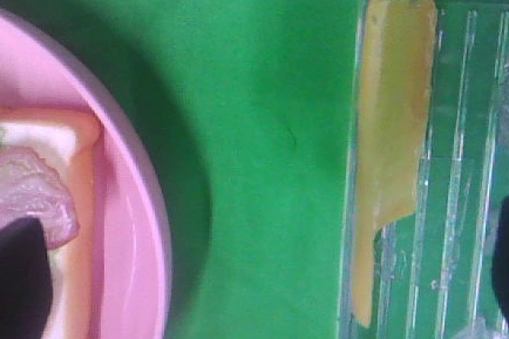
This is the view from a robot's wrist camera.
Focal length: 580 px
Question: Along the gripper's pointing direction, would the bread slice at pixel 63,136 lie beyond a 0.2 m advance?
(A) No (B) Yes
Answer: (A)

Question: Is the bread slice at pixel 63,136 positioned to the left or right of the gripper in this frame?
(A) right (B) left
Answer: (B)

